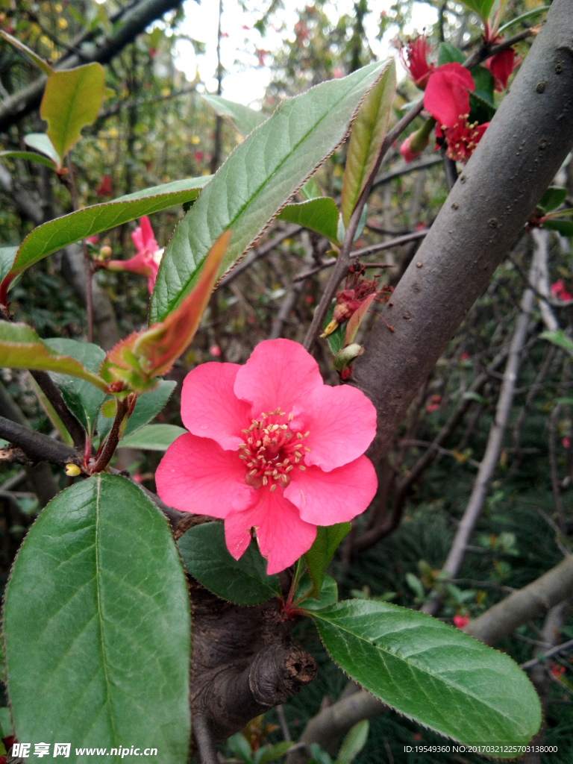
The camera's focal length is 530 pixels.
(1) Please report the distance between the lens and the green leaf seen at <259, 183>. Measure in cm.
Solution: about 8.8 cm
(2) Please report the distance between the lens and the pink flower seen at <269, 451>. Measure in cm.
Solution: about 10.1 cm
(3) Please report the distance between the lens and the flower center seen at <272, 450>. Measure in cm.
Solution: about 10.1 cm
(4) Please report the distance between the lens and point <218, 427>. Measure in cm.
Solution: about 9.7 cm
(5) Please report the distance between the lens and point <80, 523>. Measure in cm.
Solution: about 8.2 cm
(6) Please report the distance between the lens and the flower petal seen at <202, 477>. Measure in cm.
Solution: about 9.5 cm
